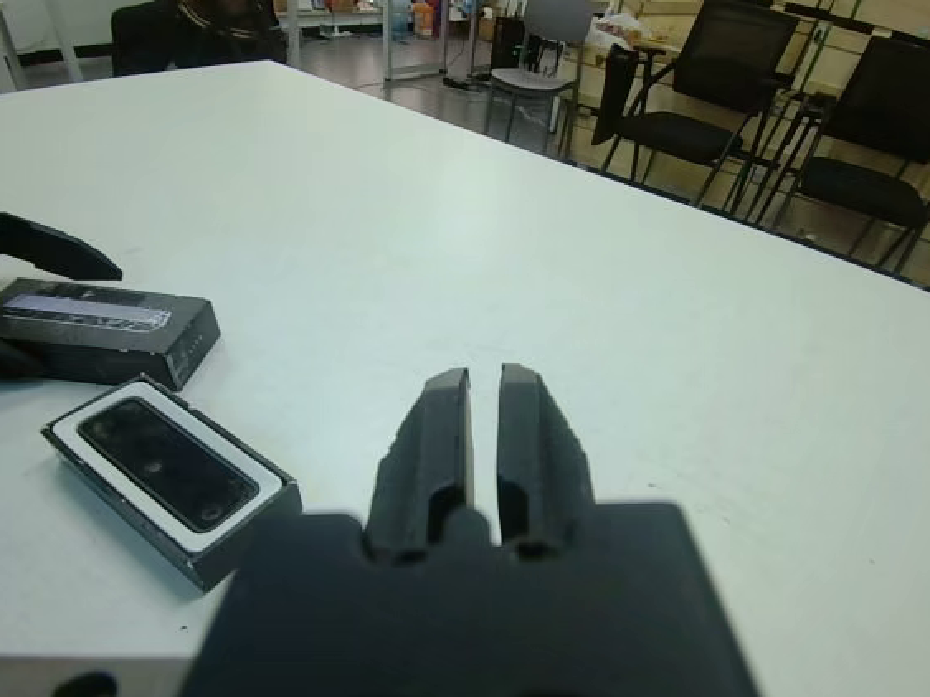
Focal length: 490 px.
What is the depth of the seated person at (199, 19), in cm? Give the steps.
Actual size ≈ 59.5 cm
Opposite edges: (110, 27), (273, 13)
Size in pixels = √((273 − 110)² + (27 − 13)²) = 164 px
Distance from the camera = focal length × actual size ÷ size in pixels = 490 × 59.5 ÷ 164 = 177.8 cm
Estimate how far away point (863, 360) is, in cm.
37.1
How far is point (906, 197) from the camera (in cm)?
178.7
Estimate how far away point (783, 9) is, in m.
1.985
